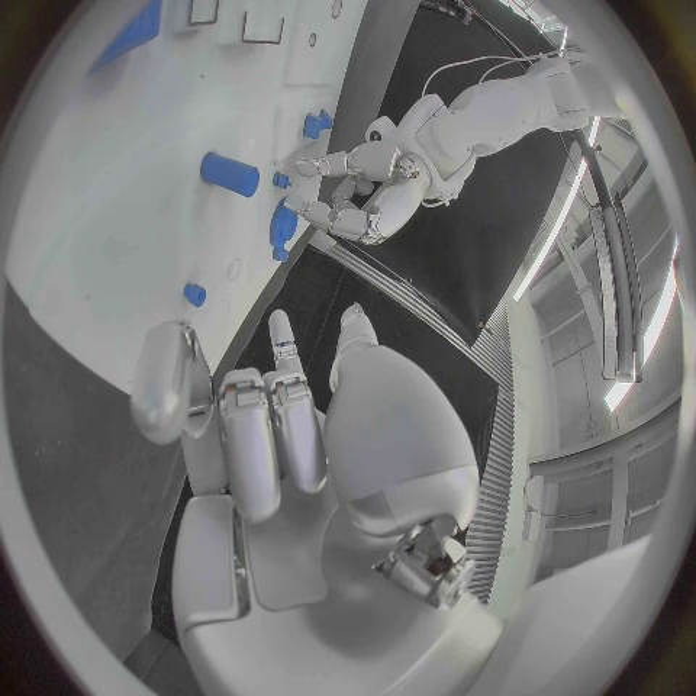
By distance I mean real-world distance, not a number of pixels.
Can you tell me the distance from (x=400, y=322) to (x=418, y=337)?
0.115 meters

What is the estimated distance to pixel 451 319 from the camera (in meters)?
1.060

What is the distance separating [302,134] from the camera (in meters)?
0.186

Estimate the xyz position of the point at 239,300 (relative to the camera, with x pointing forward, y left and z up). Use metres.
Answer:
(0.233, 0.132, 0.048)

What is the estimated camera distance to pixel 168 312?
0.108m

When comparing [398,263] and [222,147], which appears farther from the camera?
[398,263]

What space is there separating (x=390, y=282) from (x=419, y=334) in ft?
0.940

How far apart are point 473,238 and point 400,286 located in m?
0.454

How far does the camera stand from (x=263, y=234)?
0.223 metres

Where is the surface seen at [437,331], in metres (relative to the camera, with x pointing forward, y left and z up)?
(1.060, -0.551, 0.073)

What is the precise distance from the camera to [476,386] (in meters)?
1.024

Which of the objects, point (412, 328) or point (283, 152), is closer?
point (283, 152)

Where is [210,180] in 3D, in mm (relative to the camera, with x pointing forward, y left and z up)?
(91, 83, 85)

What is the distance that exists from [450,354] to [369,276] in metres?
0.587

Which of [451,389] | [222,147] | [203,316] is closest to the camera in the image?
[222,147]

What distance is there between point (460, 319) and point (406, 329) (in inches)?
14.41

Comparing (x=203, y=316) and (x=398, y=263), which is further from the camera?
(x=398, y=263)

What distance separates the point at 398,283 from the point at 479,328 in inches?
21.75

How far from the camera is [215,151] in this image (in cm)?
9.0

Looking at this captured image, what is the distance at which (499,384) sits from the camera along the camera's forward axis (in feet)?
3.737

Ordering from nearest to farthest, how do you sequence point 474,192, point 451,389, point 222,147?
point 222,147 < point 474,192 < point 451,389

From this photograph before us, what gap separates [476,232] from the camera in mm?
764

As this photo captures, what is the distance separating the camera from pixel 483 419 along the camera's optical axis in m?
0.976
